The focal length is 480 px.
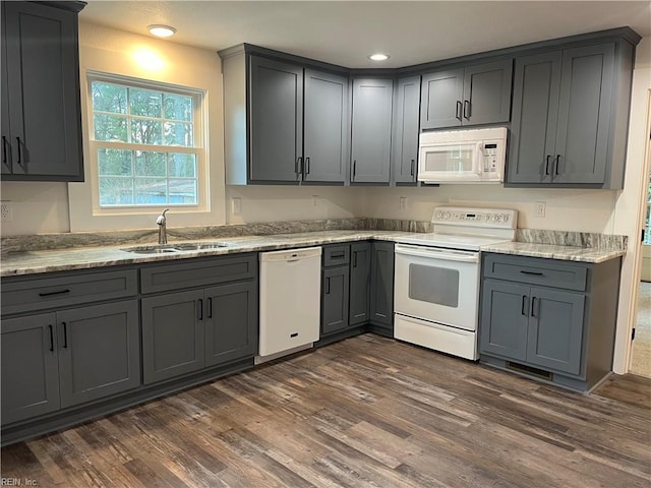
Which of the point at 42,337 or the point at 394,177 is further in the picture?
the point at 394,177

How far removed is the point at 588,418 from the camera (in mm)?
2801

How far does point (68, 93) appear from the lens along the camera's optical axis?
2.70 meters

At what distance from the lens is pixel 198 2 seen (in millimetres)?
2703

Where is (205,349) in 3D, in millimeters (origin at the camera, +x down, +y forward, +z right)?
(687, 3135, -780)

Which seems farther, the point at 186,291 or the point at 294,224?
the point at 294,224

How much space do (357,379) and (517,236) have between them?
175 cm

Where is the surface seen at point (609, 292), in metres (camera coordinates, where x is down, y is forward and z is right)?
(0.33, 3.30, 1.95)

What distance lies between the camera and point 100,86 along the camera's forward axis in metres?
3.22

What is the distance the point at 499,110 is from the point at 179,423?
3101 mm

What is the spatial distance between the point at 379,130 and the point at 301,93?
0.82 m

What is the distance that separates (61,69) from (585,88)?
3.28 metres

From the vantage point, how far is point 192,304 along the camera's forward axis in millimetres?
3023

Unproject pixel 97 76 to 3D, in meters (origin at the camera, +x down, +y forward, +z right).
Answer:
(-1.11, 3.18, -1.51)

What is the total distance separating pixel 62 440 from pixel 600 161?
363 cm

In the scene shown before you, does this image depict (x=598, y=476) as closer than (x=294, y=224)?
Yes

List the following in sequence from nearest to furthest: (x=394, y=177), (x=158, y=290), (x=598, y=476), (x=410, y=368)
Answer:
1. (x=598, y=476)
2. (x=158, y=290)
3. (x=410, y=368)
4. (x=394, y=177)

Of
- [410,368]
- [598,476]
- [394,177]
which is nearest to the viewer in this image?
[598,476]

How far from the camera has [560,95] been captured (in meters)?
3.37

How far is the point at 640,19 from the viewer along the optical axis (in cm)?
292

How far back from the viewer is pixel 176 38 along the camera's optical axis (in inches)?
133

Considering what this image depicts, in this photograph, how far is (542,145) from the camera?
3.47 metres

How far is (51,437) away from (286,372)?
1.47 m
